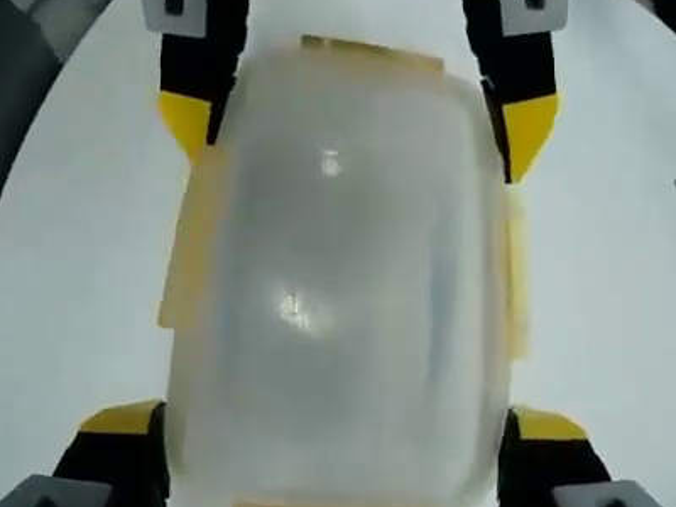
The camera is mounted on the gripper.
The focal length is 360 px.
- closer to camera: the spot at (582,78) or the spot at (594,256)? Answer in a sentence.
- The spot at (582,78) and the spot at (594,256) differ in depth, and the closer of them is the spot at (594,256).
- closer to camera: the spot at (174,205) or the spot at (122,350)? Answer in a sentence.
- The spot at (174,205) and the spot at (122,350) differ in depth, and the closer of them is the spot at (122,350).
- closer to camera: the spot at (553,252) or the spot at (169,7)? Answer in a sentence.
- The spot at (553,252) and the spot at (169,7) differ in depth, and the closer of them is the spot at (169,7).
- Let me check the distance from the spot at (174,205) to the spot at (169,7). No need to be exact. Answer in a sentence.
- The Euclidean distance from the spot at (174,205) to the spot at (169,7) measures 5 in.
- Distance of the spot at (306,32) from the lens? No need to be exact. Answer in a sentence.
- The distance between the lens and the spot at (306,32) is 9 in.
